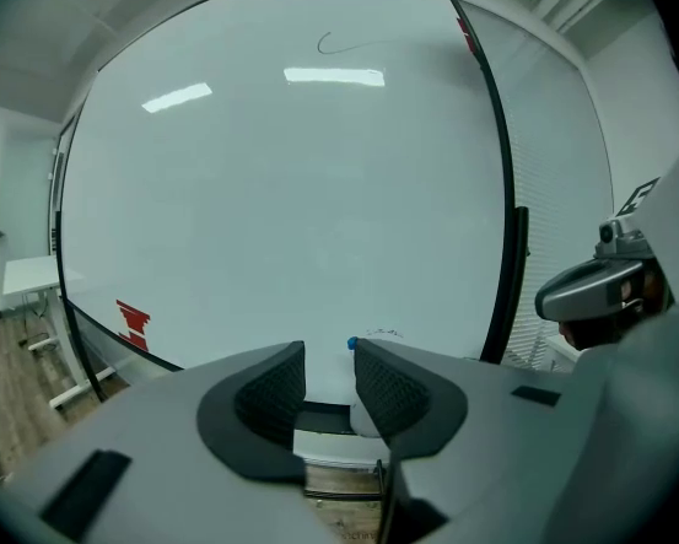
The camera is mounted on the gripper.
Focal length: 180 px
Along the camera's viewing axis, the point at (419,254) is 8.8 inches out.
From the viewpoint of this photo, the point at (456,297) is 9.1 inches away.
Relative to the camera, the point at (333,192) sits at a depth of 8.2 inches.
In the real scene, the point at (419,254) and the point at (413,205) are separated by 2.4 inches, point to point.
